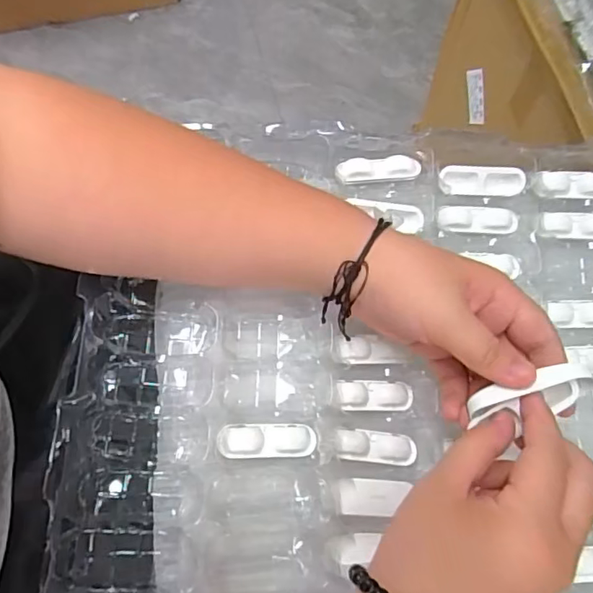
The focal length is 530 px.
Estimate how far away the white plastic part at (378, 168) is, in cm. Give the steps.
Opposite edges: (334, 172), (421, 167)
True size ≈ 6.5 cm
Size in pixels = √((421 - 334)² + (172 - 167)²) = 87 px
Depth = focal length × true size / size in pixels = 530 × 6.5 / 87 = 39.6 cm
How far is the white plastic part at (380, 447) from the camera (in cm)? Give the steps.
Opposite edges: (335, 442), (416, 452)
True size ≈ 5.5 cm
Size in pixels = √((416 - 335)² + (452 - 442)²) = 82 px
Depth = focal length × true size / size in pixels = 530 × 5.5 / 82 = 35.5 cm
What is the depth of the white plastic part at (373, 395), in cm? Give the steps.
Opposite edges: (335, 395), (413, 396)
True size ≈ 5.3 cm
Size in pixels = √((413 - 335)² + (396 - 395)²) = 78 px
Depth = focal length × true size / size in pixels = 530 × 5.3 / 78 = 36.0 cm
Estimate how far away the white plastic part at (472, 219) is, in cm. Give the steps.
Opposite edges: (436, 218), (518, 223)
True size ≈ 6.1 cm
Size in pixels = √((518 - 436)² + (223 - 218)²) = 82 px
Depth = focal length × true size / size in pixels = 530 × 6.1 / 82 = 39.4 cm
